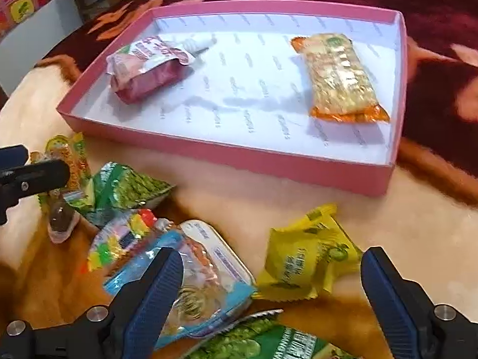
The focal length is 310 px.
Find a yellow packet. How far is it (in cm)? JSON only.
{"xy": [308, 260], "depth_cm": 13.4}
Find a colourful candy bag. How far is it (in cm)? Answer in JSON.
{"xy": [119, 235], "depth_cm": 14.0}
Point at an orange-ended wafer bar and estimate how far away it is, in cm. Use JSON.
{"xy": [340, 81], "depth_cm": 20.0}
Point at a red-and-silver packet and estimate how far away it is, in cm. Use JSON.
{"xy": [148, 71], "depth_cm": 23.2}
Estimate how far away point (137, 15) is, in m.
0.375
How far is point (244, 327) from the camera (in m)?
0.123
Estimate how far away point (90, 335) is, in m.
0.061
